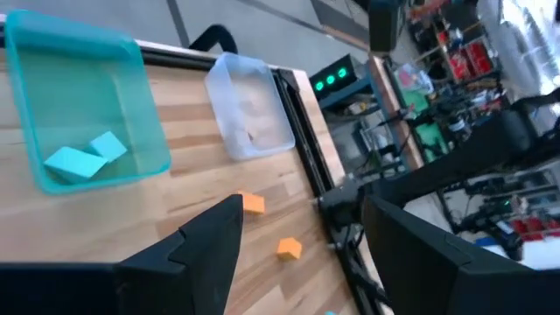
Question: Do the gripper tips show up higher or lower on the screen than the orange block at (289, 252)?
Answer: higher

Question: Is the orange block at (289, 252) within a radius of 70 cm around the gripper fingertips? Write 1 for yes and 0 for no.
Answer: 1

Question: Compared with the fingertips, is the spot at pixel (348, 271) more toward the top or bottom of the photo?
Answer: bottom

